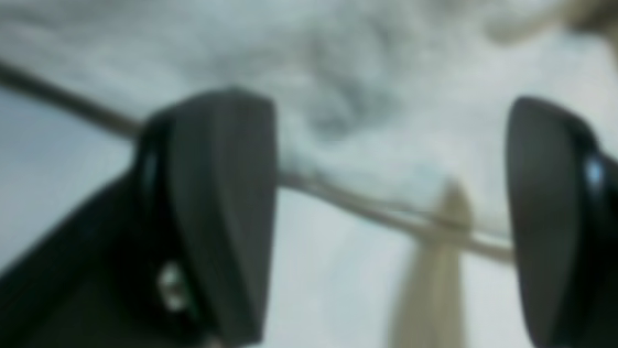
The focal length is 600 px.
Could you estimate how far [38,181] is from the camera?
14.5 centimetres

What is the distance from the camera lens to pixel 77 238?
3.13 inches

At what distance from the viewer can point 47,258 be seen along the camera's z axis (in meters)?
0.076

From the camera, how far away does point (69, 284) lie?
7.3 centimetres

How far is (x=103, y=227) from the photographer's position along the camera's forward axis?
0.267ft

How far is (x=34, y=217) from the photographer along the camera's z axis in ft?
0.473

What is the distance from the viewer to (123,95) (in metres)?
0.148

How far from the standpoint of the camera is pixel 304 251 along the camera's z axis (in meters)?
0.141

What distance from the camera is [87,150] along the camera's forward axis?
0.146 meters
